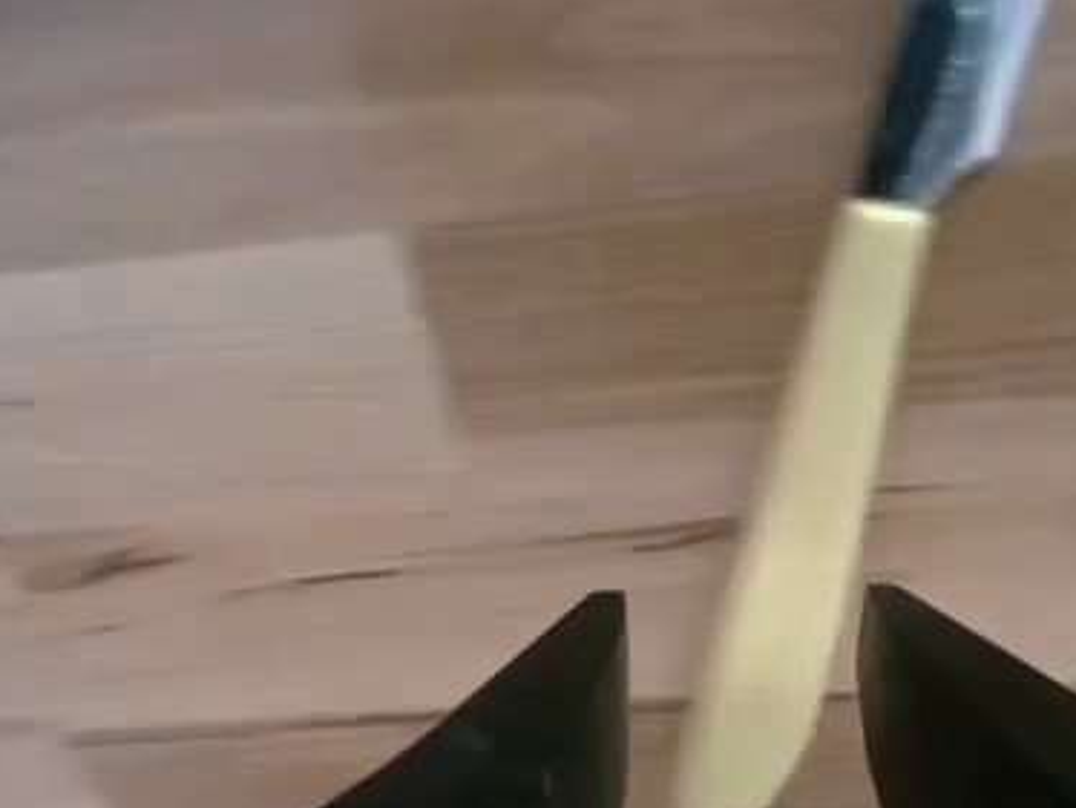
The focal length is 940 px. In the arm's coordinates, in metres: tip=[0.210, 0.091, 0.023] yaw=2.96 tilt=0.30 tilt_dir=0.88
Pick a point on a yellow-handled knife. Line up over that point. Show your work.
Yellow-handled knife: at (792, 521)
Where the gripper would land: (753, 459)
Error right in the image ≈ 0.006 m
Error up in the image ≈ -0.007 m
Image right, in the arm's axes = (cos(yaw), sin(yaw)) = (cos(2.96), sin(2.96)) = (-0.984, 0.181)
Image up, in the arm's axes = (-sin(yaw), cos(yaw)) = (-0.181, -0.984)
Move = error right · image right + error up · image up = 0.006 · (-0.984, 0.181) + (-0.007) · (-0.181, -0.984) = (-0.005, 0.008) m
New position = tip + move = (0.210, 0.091) + (-0.005, 0.008) = (0.205, 0.099) m
Distance to move = √((-0.005)² + 0.008²) = 0.009 m
Lined up before moving (within 0.02 m)? 0.009 < 0.02, so yes
